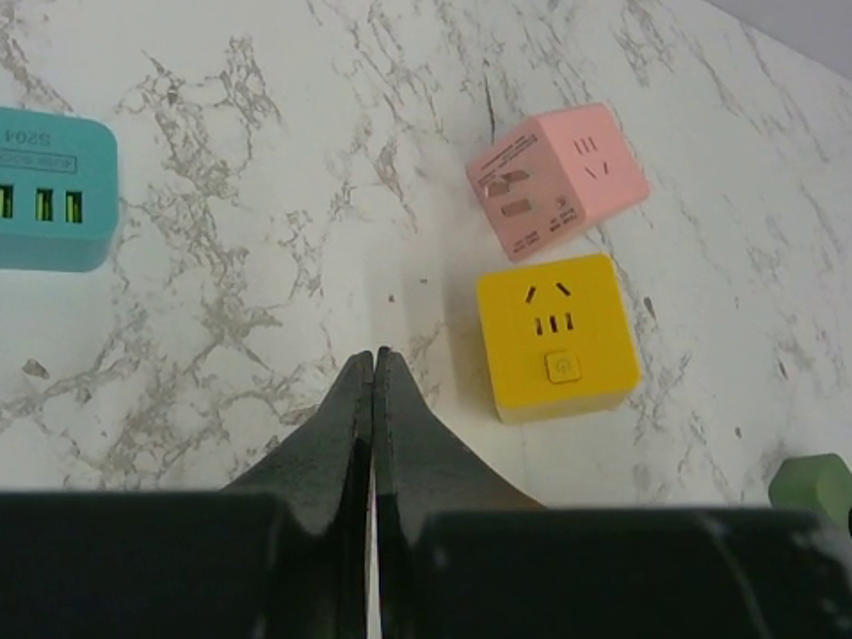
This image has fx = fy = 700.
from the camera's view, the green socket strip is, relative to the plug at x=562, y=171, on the right.
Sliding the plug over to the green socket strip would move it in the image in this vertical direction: down.
